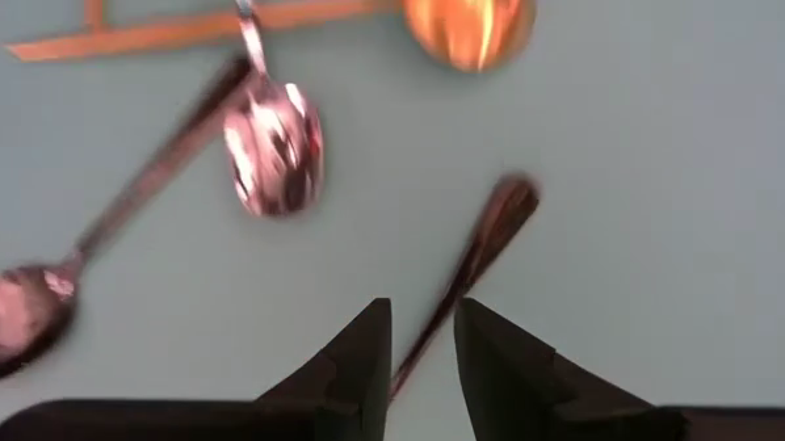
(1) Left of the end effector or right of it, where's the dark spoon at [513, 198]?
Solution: right
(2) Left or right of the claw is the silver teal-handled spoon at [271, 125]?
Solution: left
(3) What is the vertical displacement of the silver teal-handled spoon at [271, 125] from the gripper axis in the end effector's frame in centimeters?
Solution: 4.2 centimetres up
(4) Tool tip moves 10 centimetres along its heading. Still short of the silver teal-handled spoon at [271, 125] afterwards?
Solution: no
